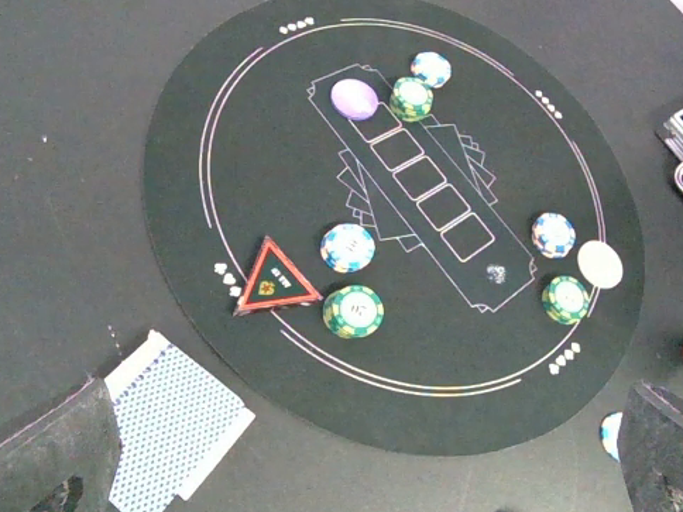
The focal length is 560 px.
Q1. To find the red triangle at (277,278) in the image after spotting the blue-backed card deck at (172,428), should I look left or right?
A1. Right

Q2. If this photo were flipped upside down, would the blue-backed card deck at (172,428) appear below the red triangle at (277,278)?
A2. No

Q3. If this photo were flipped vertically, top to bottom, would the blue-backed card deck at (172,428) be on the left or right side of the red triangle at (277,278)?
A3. Left

